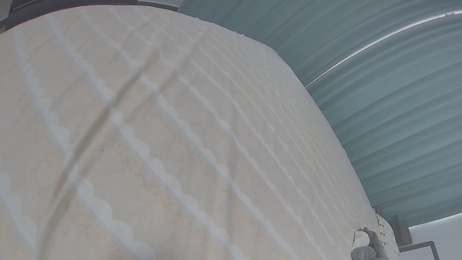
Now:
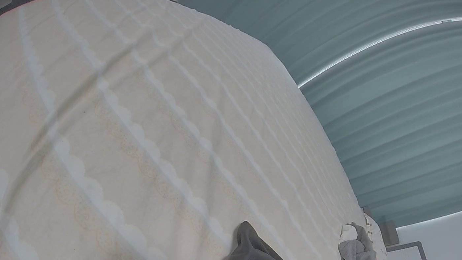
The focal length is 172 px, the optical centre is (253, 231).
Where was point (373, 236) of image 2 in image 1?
[386, 237]
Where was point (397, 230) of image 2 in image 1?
[410, 229]
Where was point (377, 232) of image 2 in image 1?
[390, 233]
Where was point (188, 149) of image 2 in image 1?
[207, 179]
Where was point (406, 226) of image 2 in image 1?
[418, 225]
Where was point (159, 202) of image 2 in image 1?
[185, 237]
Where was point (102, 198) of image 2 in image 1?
[133, 239]
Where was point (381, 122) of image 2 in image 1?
[390, 121]
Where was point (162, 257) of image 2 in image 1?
out of view
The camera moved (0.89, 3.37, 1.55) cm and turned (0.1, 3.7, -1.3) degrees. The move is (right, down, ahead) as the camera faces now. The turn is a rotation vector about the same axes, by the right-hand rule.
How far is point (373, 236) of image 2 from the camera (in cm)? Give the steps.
In image 1: (386, 237)
Lens distortion: too large to triangulate
Depth by eye ≈ 115.0 cm
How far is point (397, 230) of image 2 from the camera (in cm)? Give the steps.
In image 1: (410, 229)
Lens distortion: too large to triangulate
Depth by eye ≈ 152.9 cm
